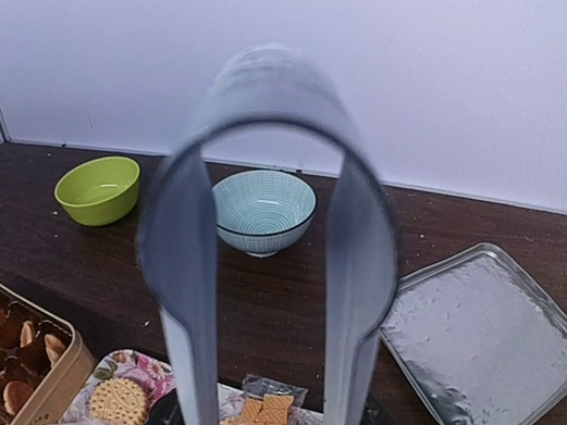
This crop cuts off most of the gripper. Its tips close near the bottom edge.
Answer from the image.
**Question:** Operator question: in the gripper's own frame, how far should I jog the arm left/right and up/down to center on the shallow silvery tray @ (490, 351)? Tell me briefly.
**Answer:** It's 8 inches right and 5 inches down.

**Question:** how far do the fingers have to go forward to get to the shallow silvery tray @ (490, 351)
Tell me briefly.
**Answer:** That'd be 5 inches.

